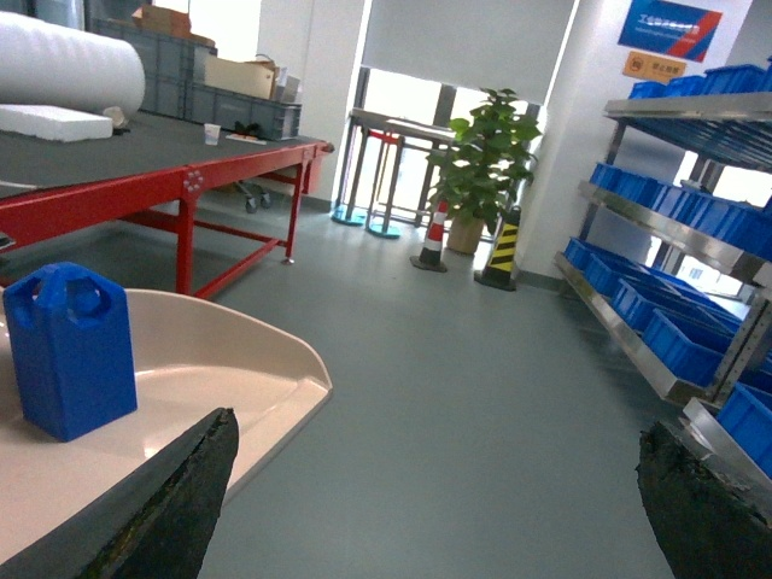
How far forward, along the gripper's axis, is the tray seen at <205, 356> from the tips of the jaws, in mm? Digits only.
205

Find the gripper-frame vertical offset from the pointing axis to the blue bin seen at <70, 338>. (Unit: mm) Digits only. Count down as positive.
76

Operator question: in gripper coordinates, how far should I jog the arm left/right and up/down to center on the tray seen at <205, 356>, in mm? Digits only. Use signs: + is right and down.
(-150, 142)

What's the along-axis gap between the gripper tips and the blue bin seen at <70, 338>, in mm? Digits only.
132

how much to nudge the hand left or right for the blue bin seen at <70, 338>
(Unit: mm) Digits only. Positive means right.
-183

